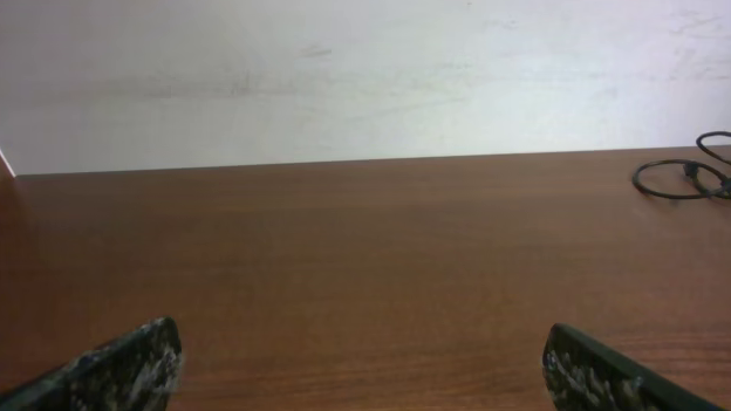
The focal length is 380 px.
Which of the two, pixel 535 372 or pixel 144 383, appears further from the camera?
pixel 535 372

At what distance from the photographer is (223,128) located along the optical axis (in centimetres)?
59.7

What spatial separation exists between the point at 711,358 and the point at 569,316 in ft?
0.322

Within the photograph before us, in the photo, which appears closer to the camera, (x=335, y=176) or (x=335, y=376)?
(x=335, y=376)

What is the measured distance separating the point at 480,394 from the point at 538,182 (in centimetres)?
36.5

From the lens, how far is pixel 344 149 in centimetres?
62.1

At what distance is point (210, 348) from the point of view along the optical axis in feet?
1.014

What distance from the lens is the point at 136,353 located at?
0.076m

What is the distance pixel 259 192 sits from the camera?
543 mm

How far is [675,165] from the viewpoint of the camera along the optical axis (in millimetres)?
575

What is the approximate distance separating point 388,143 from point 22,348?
0.493 meters

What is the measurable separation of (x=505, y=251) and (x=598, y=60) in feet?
1.208

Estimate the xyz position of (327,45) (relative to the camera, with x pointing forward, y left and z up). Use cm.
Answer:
(54.3, 5.4, 22.9)

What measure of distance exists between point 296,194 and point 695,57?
2.072ft

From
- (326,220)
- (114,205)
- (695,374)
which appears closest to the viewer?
(695,374)

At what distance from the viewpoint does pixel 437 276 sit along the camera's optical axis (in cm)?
37.5

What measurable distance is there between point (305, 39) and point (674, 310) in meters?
0.527

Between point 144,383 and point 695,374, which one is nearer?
point 144,383

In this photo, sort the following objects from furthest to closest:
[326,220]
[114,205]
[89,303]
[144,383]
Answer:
1. [114,205]
2. [326,220]
3. [89,303]
4. [144,383]

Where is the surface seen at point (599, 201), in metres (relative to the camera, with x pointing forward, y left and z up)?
(0.489, -0.304, 0.005)

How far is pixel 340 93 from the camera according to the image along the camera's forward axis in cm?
57.6

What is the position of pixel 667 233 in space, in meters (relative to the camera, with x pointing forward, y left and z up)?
(0.424, -0.343, -0.032)

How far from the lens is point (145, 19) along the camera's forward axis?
1.703 feet
